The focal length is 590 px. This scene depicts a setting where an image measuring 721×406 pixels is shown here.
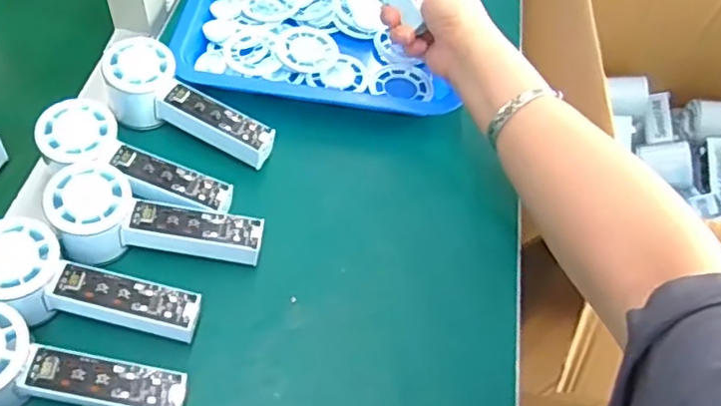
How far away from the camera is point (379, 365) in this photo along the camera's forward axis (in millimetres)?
417

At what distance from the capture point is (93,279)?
373 mm

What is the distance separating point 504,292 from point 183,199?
0.241 metres

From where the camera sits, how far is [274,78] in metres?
0.536

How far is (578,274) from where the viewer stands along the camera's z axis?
41.9 centimetres

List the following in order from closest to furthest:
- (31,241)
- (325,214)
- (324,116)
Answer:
1. (31,241)
2. (325,214)
3. (324,116)

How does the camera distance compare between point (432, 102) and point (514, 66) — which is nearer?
point (514, 66)

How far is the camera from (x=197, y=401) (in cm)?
37.8

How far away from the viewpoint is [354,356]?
1.366 ft

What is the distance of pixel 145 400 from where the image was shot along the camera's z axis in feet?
1.135

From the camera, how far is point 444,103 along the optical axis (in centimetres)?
53.2

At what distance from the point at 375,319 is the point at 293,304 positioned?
0.194ft

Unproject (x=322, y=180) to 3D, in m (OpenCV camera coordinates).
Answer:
(-0.034, -0.020, 0.498)

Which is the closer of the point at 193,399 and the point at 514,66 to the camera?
the point at 193,399

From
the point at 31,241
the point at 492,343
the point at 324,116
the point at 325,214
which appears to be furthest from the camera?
the point at 324,116

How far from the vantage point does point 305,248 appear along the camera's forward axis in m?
0.458

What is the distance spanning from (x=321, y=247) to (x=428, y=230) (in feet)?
0.275

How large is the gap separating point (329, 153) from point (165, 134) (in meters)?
0.142

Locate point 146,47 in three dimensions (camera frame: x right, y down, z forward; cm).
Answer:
(-17.8, -12.9, 46.4)

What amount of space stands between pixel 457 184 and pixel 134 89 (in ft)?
0.896

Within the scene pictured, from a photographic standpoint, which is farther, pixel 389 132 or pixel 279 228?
pixel 389 132

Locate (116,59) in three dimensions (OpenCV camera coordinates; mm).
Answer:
(-198, -116, 451)

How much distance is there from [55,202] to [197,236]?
0.328ft
